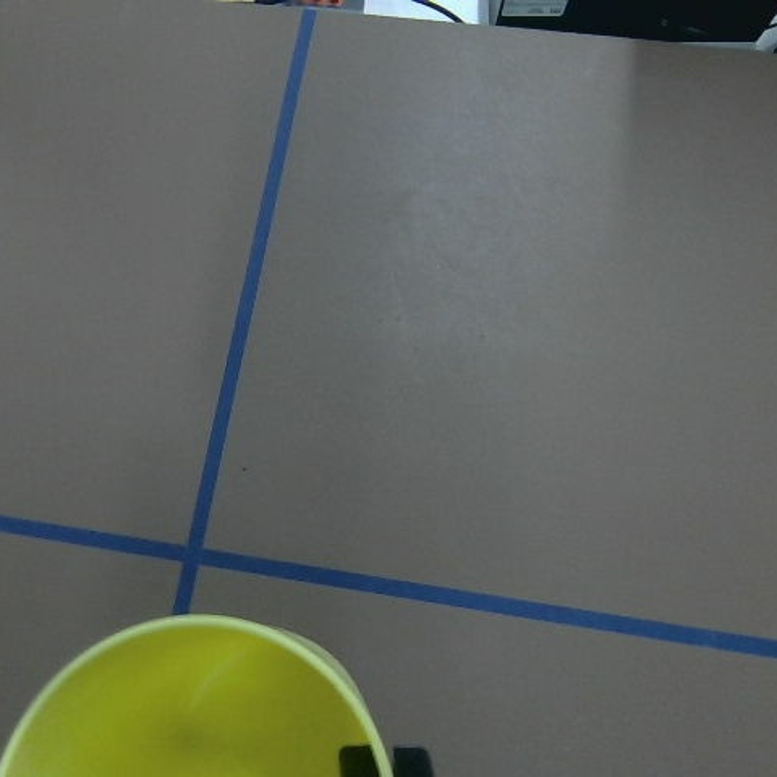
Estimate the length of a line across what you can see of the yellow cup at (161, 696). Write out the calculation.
Real size ≈ 7.6 cm
Endpoints: (39, 696), (360, 696)
Size in pixels = 360 − 39 = 321 px
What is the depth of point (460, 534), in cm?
45.2
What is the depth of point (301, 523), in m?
0.459
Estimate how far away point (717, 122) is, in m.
0.512
